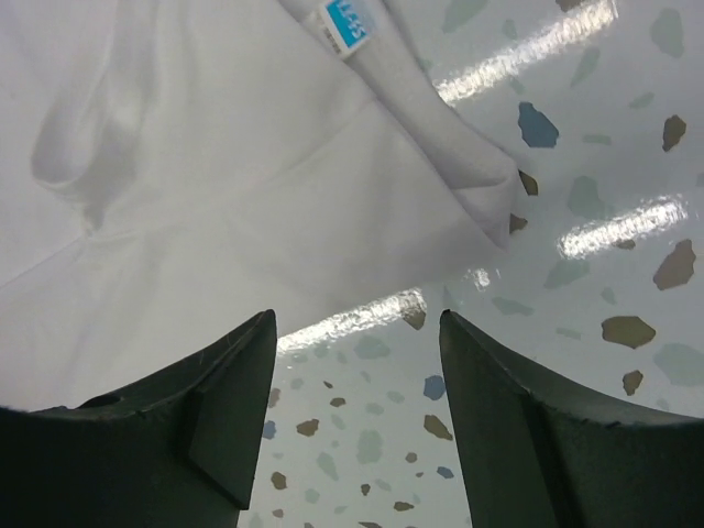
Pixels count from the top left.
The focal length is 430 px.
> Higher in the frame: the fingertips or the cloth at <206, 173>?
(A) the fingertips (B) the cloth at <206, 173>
(B) the cloth at <206, 173>
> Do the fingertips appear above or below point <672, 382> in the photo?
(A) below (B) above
(B) above
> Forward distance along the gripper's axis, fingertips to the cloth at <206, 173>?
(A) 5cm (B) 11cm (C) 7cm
(B) 11cm
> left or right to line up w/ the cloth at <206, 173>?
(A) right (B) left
(B) left
